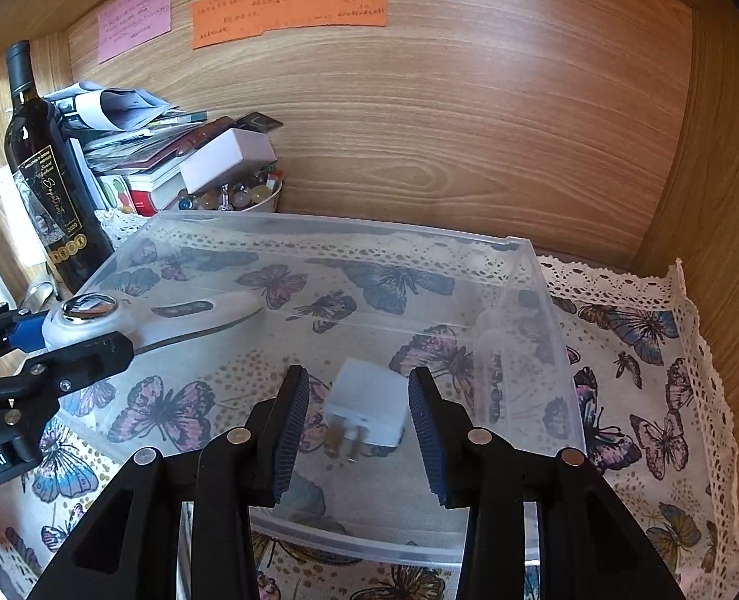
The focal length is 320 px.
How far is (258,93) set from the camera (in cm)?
25.8

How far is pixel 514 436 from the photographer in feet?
0.510

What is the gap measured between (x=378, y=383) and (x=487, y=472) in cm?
9.0

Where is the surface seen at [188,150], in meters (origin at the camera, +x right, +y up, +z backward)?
(-0.163, 0.136, -0.232)

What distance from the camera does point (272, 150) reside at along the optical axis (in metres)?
0.295

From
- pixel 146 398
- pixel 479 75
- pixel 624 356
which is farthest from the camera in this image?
pixel 479 75

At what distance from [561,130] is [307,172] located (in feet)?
0.855

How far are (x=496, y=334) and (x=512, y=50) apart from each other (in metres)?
0.240

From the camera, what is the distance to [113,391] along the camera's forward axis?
0.159 metres

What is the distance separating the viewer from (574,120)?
0.215 m

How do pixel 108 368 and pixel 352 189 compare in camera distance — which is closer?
pixel 108 368

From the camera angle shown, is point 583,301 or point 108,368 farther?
point 583,301

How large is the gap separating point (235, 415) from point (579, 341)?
24.0 centimetres

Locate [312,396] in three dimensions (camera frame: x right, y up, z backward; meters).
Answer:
(-0.032, -0.055, -0.174)

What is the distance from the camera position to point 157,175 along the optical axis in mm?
230

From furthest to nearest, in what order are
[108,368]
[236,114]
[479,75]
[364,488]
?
[236,114] > [479,75] > [364,488] > [108,368]

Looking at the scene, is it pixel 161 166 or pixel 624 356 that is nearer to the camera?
pixel 624 356

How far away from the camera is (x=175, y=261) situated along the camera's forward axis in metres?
0.253

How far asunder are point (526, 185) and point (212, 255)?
30.6 centimetres

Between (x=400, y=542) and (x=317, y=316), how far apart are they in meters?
0.154

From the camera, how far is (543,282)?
0.455 feet

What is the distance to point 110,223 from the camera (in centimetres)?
24.3

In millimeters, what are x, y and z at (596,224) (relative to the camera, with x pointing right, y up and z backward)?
(248, 81, -275)
